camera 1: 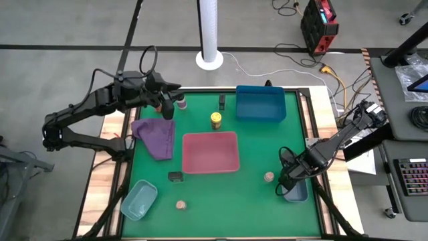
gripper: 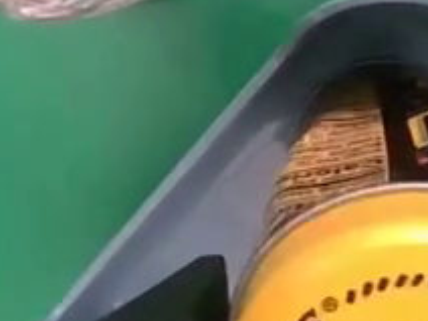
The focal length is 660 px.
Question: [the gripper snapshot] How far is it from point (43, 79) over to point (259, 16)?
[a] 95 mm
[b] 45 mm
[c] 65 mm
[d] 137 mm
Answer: [c] 65 mm

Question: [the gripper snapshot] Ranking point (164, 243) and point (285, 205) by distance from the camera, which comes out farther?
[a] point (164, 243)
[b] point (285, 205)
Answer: [a] point (164, 243)

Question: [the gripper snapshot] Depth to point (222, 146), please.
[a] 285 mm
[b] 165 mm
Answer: [b] 165 mm

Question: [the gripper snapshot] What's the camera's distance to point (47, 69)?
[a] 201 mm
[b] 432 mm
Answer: [a] 201 mm

